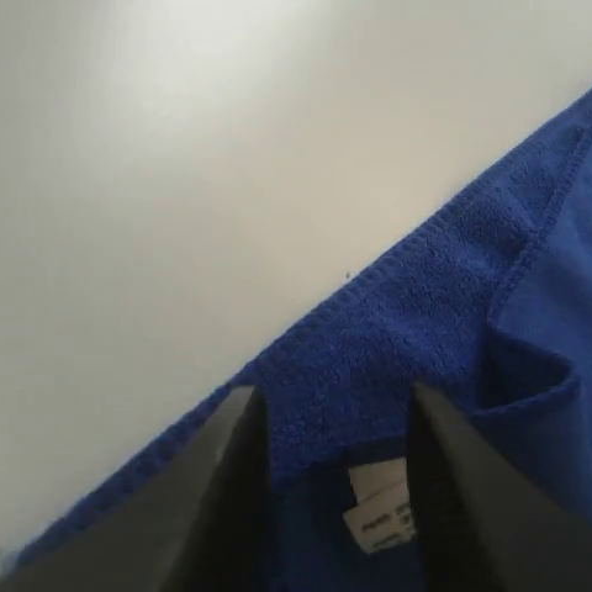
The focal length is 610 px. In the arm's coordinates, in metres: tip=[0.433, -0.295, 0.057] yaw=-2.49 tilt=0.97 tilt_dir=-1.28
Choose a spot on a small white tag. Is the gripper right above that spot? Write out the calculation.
Small white tag: pixel (381, 521)
Spot straight below the gripper: (283, 457)
Error right in the image ~ 0.023 m
Error up in the image ~ -0.013 m
Image right, in the arm's axes = (cos(yaw), sin(yaw)) = (cos(-2.49), sin(-2.49)) = (-0.795, -0.606)
Image up, in the arm's axes = (-sin(yaw), cos(yaw)) = (0.606, -0.795)
Move = error right * image right + error up * image up = 0.023 * (-0.795, -0.606) + (-0.013) * (0.606, -0.795) = (-0.026, -0.004) m
Goal = tip + move = (0.433, -0.295) + (-0.026, -0.004) = (0.407, -0.299) m
Length of the move = sqrt((-0.026)**2 + (-0.004)**2) = 0.026 m
Lined up (within 0.02 m)? 0.026 >= 0.02, so no
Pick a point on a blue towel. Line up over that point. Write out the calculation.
Blue towel: pixel (556, 299)
Spot straight below the gripper: (283, 457)
Error right in the image ~ 0.099 m
Error up in the image ~ 0.063 m
Image right, in the arm's axes = (cos(yaw), sin(yaw)) = (cos(-2.49), sin(-2.49)) = (-0.795, -0.606)
Image up, in the arm's axes = (-sin(yaw), cos(yaw)) = (0.606, -0.795)
Move = error right * image right + error up * image up = 0.099 * (-0.795, -0.606) + 0.063 * (0.606, -0.795) = (-0.041, -0.110) m
Goal = tip + move = (0.433, -0.295) + (-0.041, -0.110) = (0.392, -0.405) m
Length of the move = sqrt((-0.041)**2 + (-0.110)**2) = 0.117 m
Lined up before moving (within 0.02 m)? 0.117 >= 0.02, so no
